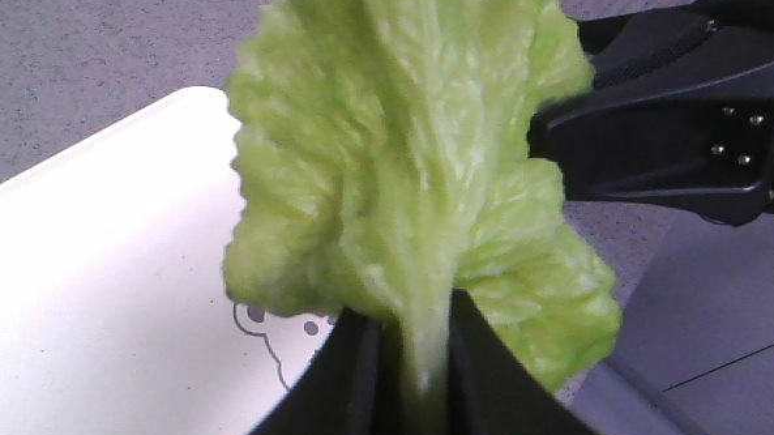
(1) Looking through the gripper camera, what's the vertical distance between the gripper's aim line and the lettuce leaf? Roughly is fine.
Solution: Up: 44mm.
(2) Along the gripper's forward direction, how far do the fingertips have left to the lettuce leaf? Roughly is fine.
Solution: 15mm.
